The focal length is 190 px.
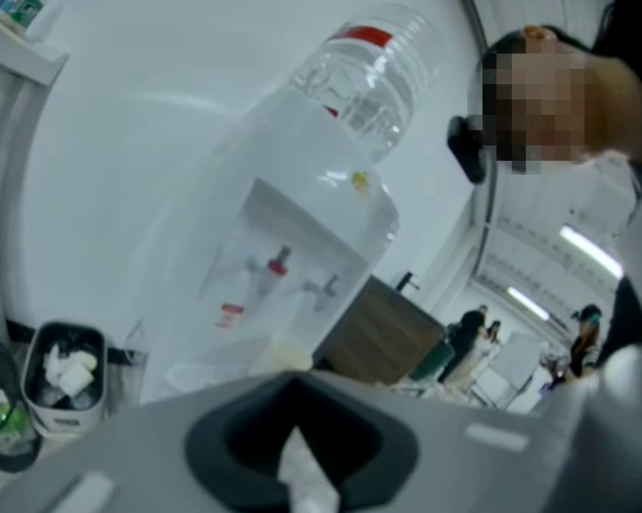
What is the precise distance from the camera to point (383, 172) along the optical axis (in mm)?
767

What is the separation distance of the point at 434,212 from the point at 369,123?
1.207m

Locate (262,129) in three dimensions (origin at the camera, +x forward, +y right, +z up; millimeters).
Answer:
(150, -48, 113)

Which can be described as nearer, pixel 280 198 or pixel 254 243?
pixel 280 198

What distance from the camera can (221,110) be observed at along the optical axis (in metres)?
0.347

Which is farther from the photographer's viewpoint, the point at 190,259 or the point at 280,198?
the point at 280,198

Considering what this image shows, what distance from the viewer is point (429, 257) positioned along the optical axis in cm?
156.2

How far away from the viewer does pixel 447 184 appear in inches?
47.77

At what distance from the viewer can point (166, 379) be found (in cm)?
18.4

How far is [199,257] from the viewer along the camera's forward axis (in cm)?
16.4

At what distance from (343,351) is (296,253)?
0.916m

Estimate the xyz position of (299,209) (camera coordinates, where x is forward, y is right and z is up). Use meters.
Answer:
(0.210, -0.023, 0.052)

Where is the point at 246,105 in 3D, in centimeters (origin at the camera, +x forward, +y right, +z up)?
(37.5, -16.0, 36.2)

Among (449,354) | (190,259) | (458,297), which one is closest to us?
(190,259)

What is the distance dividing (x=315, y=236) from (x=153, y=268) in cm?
42.8

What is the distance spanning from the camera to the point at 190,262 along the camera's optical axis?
0.522ft

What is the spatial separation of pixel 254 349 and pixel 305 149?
1.007ft

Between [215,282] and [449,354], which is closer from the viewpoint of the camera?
[215,282]

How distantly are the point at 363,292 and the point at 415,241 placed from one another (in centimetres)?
53.3

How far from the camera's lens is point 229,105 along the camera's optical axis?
0.352 m

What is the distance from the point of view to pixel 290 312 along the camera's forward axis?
315 mm

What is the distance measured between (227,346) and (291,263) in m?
0.167

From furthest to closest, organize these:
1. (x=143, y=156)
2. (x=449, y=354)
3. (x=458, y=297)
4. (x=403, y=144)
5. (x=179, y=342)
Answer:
(x=458, y=297), (x=449, y=354), (x=403, y=144), (x=143, y=156), (x=179, y=342)
